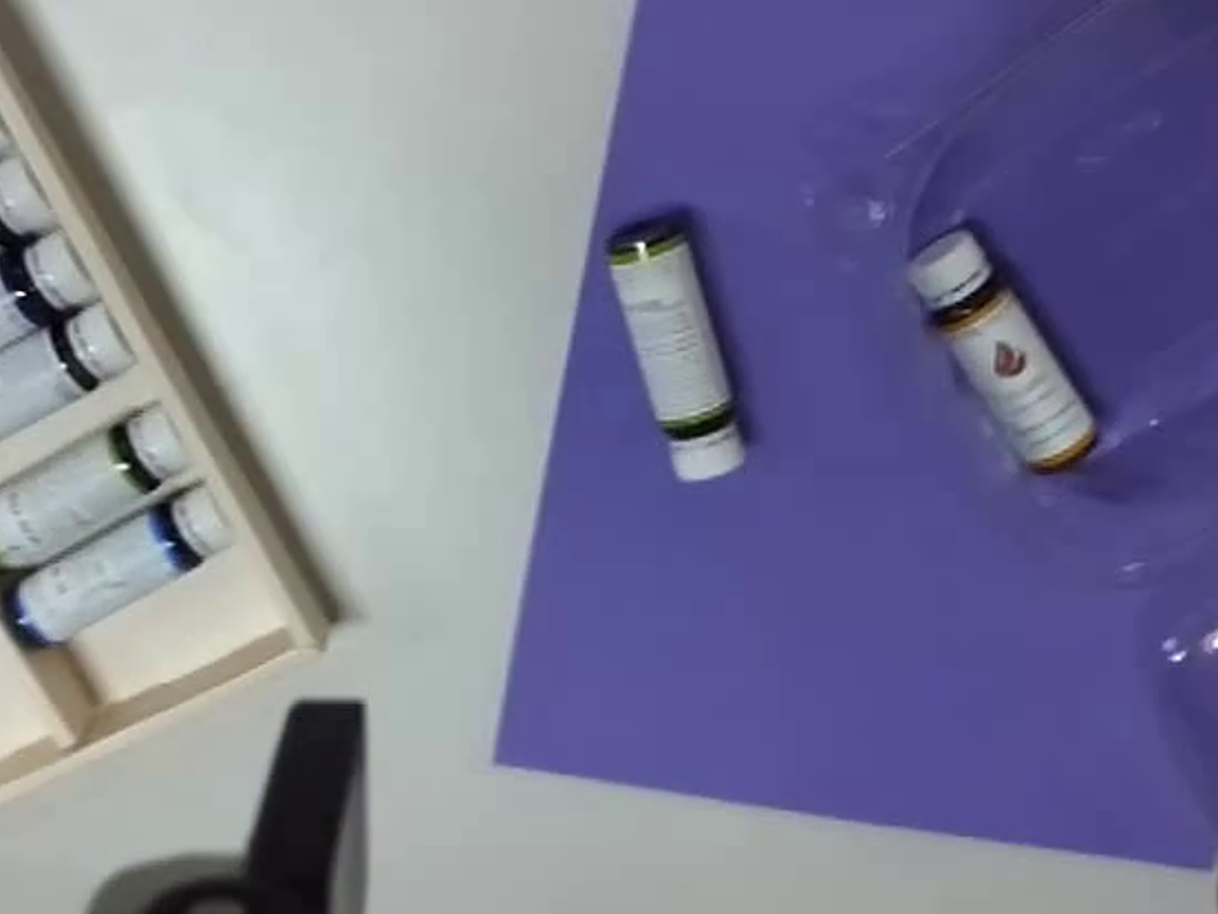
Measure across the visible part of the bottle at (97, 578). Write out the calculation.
True size ≈ 7.7 cm
Opposite edges: (13, 625), (219, 513)
Size in pixels = √((219 − 13)² + (625 − 513)²) = 234 px
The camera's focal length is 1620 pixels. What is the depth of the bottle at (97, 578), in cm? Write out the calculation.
Depth = focal length × true size ÷ size in pixels = 1620 × 7.7 ÷ 234 = 53.3 cm
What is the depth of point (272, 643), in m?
0.537
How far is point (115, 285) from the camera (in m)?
0.479
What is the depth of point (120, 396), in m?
0.506
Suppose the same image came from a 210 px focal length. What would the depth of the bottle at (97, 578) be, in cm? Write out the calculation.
Depth = focal length × true size ÷ size in pixels = 210 × 7.7 ÷ 234 = 6.9 cm
